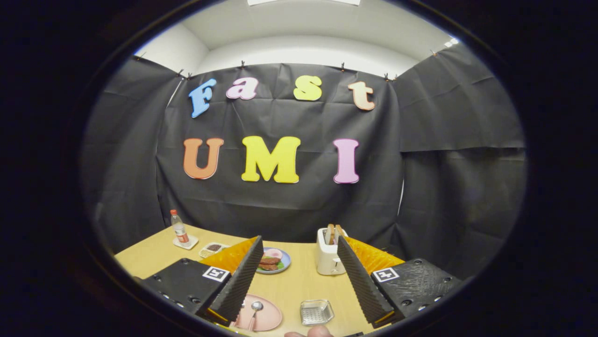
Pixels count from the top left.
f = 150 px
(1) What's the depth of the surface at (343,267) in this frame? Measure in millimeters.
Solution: Around 428 mm.
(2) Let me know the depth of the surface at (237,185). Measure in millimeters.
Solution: Roughly 847 mm.
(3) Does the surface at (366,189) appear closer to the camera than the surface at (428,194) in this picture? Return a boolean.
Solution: false
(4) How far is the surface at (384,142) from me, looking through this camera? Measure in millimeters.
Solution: I'd say 885 mm.
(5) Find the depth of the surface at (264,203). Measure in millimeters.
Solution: 851 mm.
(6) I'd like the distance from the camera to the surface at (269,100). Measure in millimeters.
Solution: Maybe 931 mm.
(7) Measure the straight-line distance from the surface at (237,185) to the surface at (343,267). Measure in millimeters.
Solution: They're about 752 mm apart.
